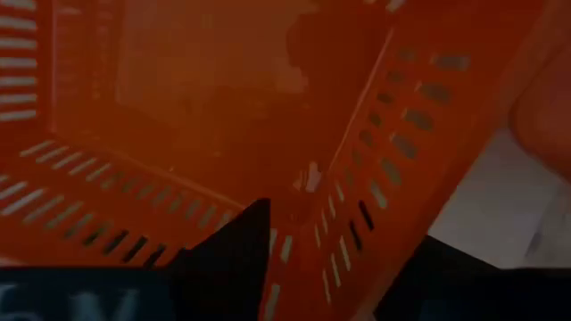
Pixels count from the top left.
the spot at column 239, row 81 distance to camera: 110 mm
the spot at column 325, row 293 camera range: 86 mm
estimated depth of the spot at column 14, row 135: 117 mm
